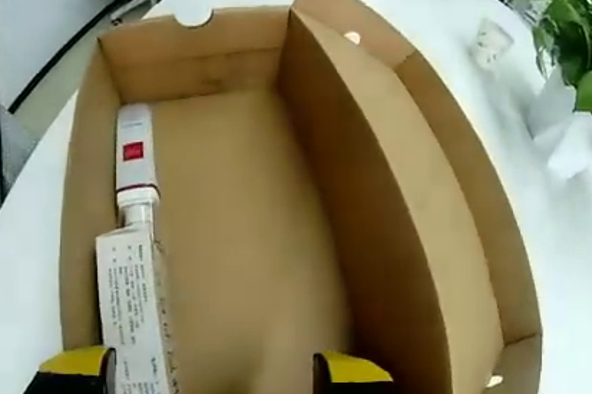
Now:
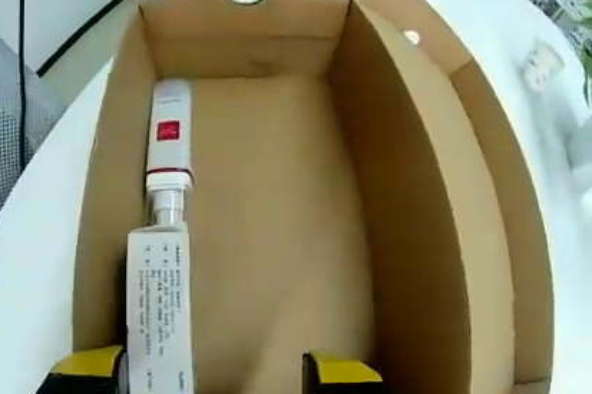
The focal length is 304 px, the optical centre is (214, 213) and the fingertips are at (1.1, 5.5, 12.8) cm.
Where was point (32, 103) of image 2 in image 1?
[6, 139]
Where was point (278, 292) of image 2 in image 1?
[252, 293]
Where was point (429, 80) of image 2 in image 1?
[372, 77]
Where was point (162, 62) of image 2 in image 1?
[123, 88]
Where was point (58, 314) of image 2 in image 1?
[46, 332]
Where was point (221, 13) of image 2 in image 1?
[172, 38]
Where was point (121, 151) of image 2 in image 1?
[91, 173]
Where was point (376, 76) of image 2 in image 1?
[319, 80]
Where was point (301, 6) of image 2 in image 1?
[245, 22]
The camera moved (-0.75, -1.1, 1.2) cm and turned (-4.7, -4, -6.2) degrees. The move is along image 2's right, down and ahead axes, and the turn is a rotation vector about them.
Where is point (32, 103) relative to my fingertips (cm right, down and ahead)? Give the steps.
In image 1: (6, 139)
Lens distortion: too large to triangulate
Depth ≈ 23.0 cm
Right of the camera ≈ -16.9 cm
Down from the camera ≈ -10.1 cm
From the fingertips = (right, down, depth) - fingertips = (-16.9, -10.1, 23.0) - (1.1, 5.5, 12.8) = (-18.0, -15.6, 10.2) cm
Is that point where the fingertips would close? no
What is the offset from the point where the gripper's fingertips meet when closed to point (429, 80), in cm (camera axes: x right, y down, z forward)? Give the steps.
In image 1: (372, 77)
Lens distortion: too large to triangulate
Depth ≈ 16.3 cm
Right of the camera ≈ 15.4 cm
Down from the camera ≈ -9.6 cm
From the fingertips = (right, down, depth) - fingertips = (15.4, -9.6, 16.3) - (1.1, 5.5, 12.8) = (14.3, -15.1, 3.5) cm
Is that point where the fingertips would close? no
